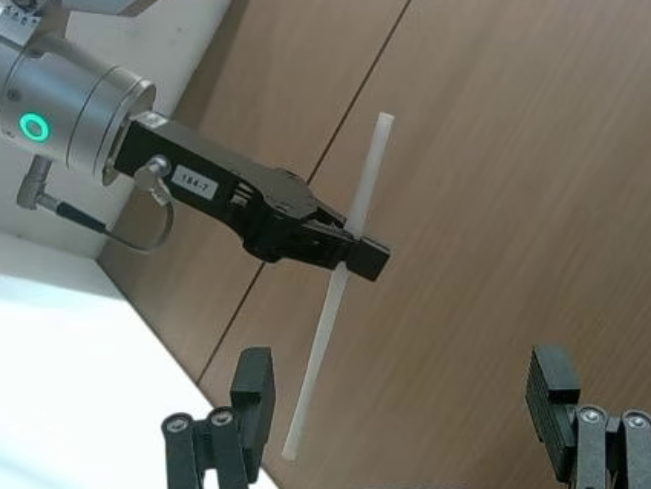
### How far back from the lens is the spot at (429, 32)?
(a) 706 mm
(b) 163 mm
(c) 265 mm
(d) 433 mm
(a) 706 mm

### Out of the spot at (92, 272) and the spot at (221, 161), which one is the farther away?
(a) the spot at (221, 161)
(b) the spot at (92, 272)
(b) the spot at (92, 272)

### Need depth of the spot at (273, 181) from the camera.
(a) 152 mm
(b) 327 mm
(b) 327 mm

### In the actual world, the spot at (429, 32) is how far from the spot at (337, 166)?
(a) 126 mm
(b) 188 mm
(b) 188 mm

### Would you say the spot at (437, 431) sits under 300 mm away from the camera?
(a) No
(b) Yes
(a) No

### Which has the lower depth value, the spot at (337, 166) or the spot at (48, 108)?
(a) the spot at (48, 108)
(b) the spot at (337, 166)
(a) the spot at (48, 108)

### Measure the spot at (92, 272) to the spot at (273, 181), straight line.
(a) 1902 mm
(b) 896 mm
(b) 896 mm

